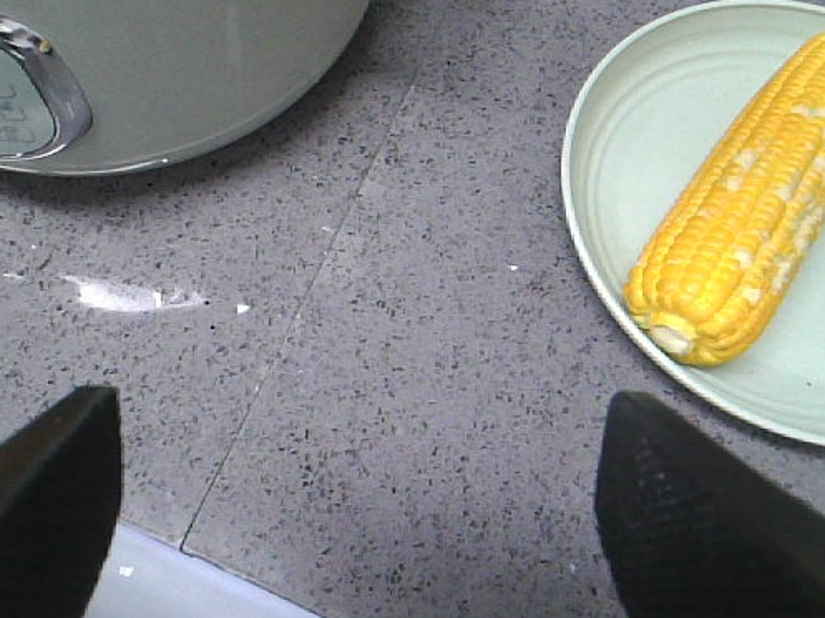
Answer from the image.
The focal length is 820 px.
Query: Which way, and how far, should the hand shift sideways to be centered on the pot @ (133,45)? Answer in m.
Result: My estimate is 0.075 meters left.
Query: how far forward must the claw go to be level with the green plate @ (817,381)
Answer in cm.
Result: Around 16.8 centimeters to go.
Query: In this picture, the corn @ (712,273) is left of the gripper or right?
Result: My answer: right.
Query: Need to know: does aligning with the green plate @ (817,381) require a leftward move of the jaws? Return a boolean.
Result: false
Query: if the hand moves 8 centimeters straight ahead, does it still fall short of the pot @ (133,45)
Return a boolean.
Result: true
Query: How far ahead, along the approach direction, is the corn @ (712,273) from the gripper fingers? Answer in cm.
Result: Approx. 15.8 centimeters.
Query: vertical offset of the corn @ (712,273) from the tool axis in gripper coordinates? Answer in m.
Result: You'd move 0.039 meters down.
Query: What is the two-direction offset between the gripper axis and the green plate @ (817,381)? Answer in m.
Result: It's 0.167 meters right and 0.087 meters down.
